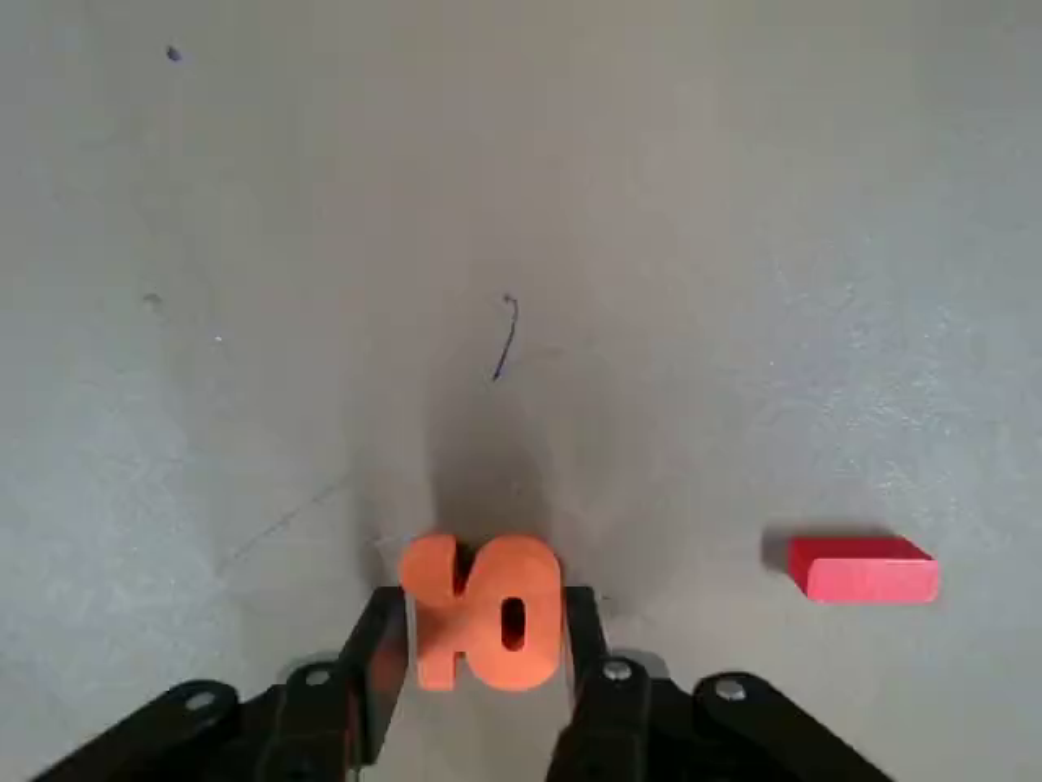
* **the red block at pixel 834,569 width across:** 16 millimeters
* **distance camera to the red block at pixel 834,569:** 152 millimeters
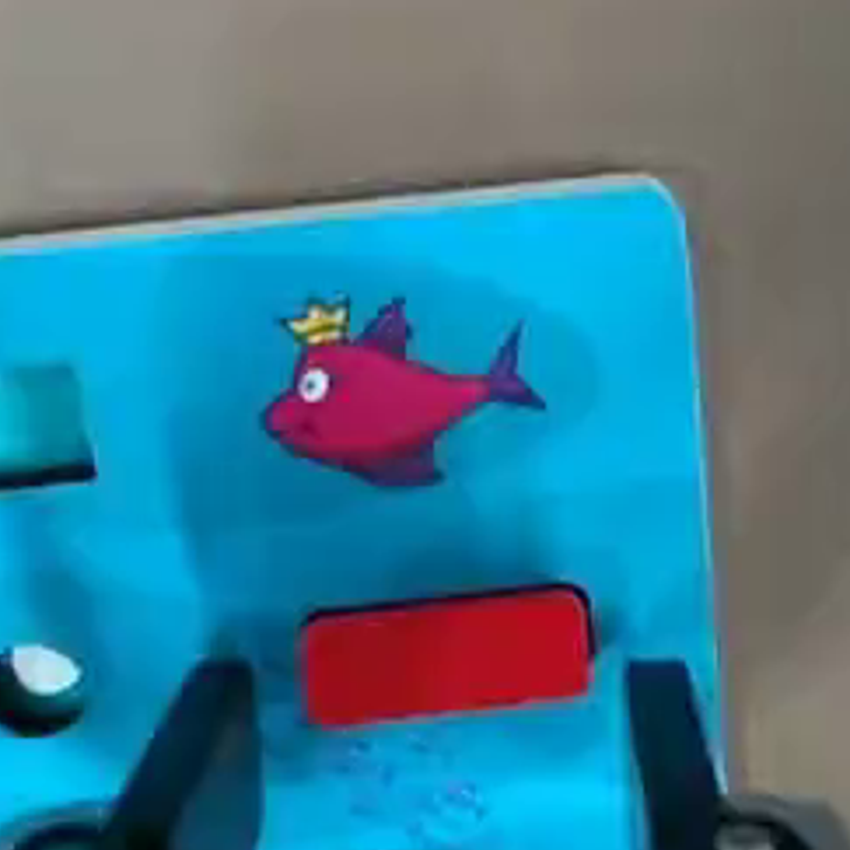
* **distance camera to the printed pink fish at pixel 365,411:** 154 millimeters
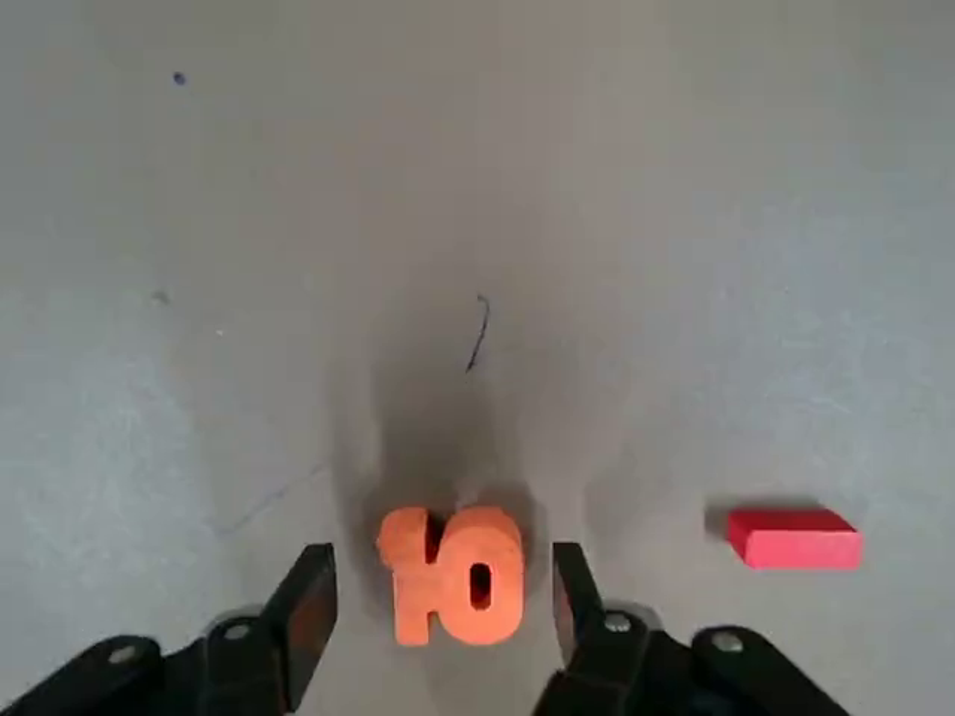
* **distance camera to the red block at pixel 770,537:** 156 millimeters
